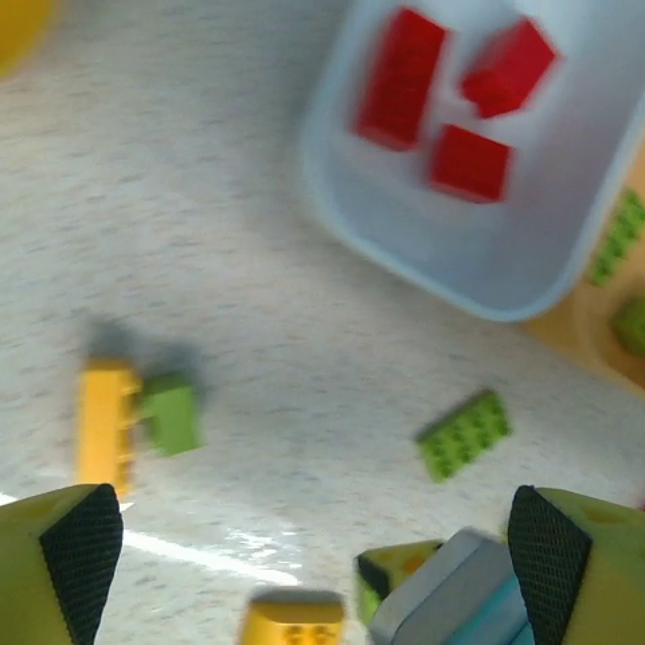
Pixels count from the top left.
Question: To spot the large light green lego near [461, 436] near the end of an edge-to-edge sweep of the photo, should the sweep begin at the left or right edge?
Answer: left

Question: Should someone who says the large light green lego near [461, 436] appears right of the gripper in the wrist camera view be corrected?
Answer: no

